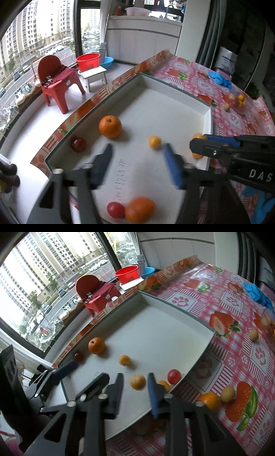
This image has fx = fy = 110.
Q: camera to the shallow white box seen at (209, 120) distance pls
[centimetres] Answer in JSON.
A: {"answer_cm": 20.0}
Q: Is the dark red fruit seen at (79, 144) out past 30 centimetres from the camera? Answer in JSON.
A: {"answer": false}
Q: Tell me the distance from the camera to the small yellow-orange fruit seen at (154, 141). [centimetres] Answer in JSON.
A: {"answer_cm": 16.5}
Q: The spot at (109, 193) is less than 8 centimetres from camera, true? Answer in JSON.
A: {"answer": false}
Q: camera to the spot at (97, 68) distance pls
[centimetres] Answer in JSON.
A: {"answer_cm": 115.6}
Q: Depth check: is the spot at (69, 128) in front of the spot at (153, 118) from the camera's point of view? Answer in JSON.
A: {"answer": true}
